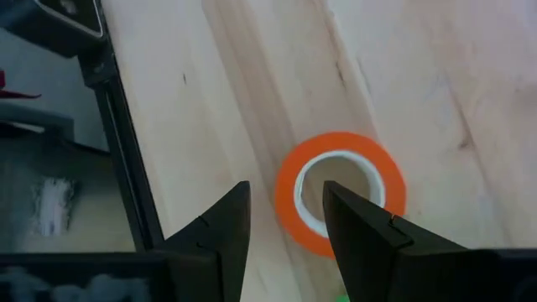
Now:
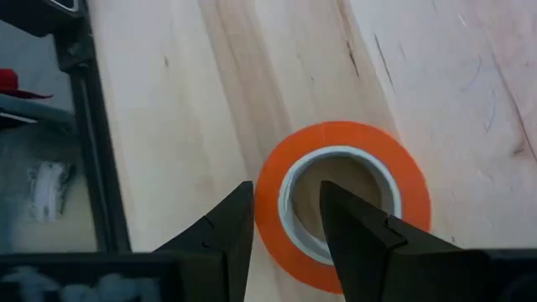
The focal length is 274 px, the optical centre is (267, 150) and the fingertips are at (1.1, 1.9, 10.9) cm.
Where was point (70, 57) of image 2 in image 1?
[95, 75]
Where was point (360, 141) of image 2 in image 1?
[352, 146]
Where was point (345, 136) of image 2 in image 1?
[341, 143]
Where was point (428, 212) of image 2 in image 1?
[403, 198]
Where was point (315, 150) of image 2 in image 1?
[317, 153]
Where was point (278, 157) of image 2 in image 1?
[292, 160]
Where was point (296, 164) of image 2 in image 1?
[304, 163]
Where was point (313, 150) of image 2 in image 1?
[316, 153]
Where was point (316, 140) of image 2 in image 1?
[321, 146]
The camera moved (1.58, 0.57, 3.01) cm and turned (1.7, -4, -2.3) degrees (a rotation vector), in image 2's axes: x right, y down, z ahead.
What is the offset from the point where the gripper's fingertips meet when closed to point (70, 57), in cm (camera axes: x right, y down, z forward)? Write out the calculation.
Same point in image 1: (95, 75)
Lens distortion: small
With the camera's turn undone = (95, 75) rotated by (-1.7, 4, 2.3) degrees = (125, 80)
Disparity in x = 125 − 70 = 55 px
Pixels from centre = 125 − 267 = -142 px
Depth = (focal length × move right − pixels from centre × move ahead) ÷ disparity = (274 × 1.58 − (-142) × 3.01) ÷ 55 = (432.92 − (-427.42)) ÷ 55 = 860.34 ÷ 55 = 15.6 cm
Right of the camera ≈ -11.4 cm
Down from the camera ≈ -5.4 cm
From the fingertips = (right, down, depth) − fingertips = (-11.4, -5.4, 15.6) − (1.1, 1.9, 10.9) = (-12.5, -7.3, 4.7) cm
If I closed now, would that point be between the fingertips? no
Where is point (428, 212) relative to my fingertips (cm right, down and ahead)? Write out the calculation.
Same point in image 1: (403, 198)
Lens distortion: small
With the camera's turn undone = (403, 198) rotated by (-1.7, 4, 2.3) degrees = (426, 215)
Disparity in y = 215 − 212 = 3 px, too small to triangulate
Estimated depth ≈ 9.9 cm
Right of the camera = (x − centre x) × depth ÷ focal length = (428 − 267) × 9.9 ÷ 274 = 5.8 cm
Down from the camera = (y − centre y) × depth ÷ focal length = (212 − 150) × 9.9 ÷ 274 = 2.2 cm
From the fingertips = (right, down, depth) − fingertips = (5.8, 2.2, 9.9) − (1.1, 1.9, 10.9) = (4.7, 0.3, -1.0) cm
If I closed now, would that point be between the fingertips? maybe
